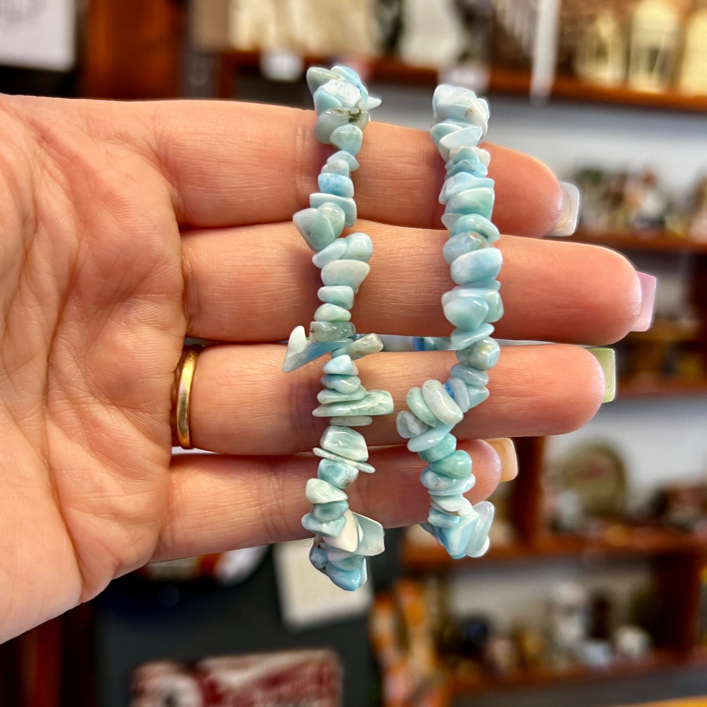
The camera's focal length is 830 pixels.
In this image, the depth of the spot at pixel (281,222) is roughly 0.144 m.
The depth of the gold ring is 0.142 m.
The image puts the elastic beaded bracelet seen at (339,335) at a depth of 0.131 m.
Relative to the camera, the larimar chip bead seen at (476,266) sits at a depth of 0.127 m.
In camera coordinates, the light blue stone chip seen at (358,406) has a depth of 0.131 m.
